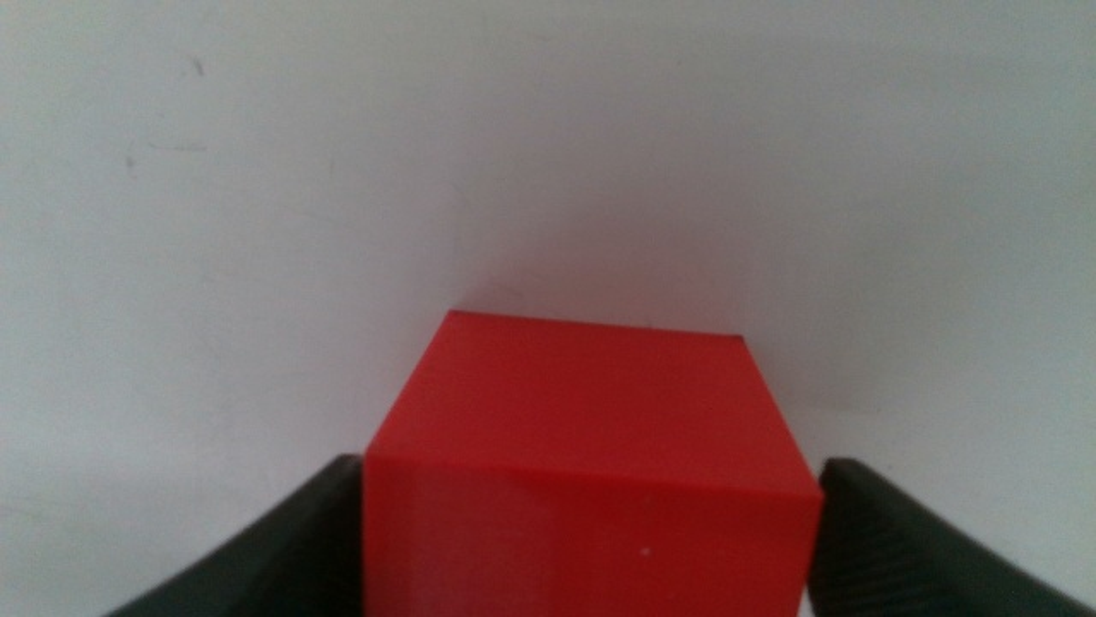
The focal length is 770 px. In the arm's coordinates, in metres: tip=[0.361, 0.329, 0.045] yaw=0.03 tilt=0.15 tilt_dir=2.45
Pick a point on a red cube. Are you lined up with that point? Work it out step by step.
Red cube: pixel (591, 463)
Where the gripper would land: (590, 514)
Error right in the image ≈ 0.002 m
Error up in the image ≈ 0.021 m
Image right, in the arm's axes = (cos(yaw), sin(yaw)) = (cos(0.03), sin(0.03)) = (1.000, 0.030)
Image up, in the arm's axes = (-sin(yaw), cos(yaw)) = (-0.030, 1.000)
Move = error right × image right + error up × image up = 0.002 × (1.000, 0.030) + 0.021 × (-0.030, 1.000) = (0.001, 0.021) m
New position = tip + move = (0.361, 0.329) + (0.001, 0.021) = (0.362, 0.350) m
Distance to move = √(0.001² + 0.021²) = 0.021 m
Lined up (within 0.02 m)? 0.021 ≥ 0.02, so no
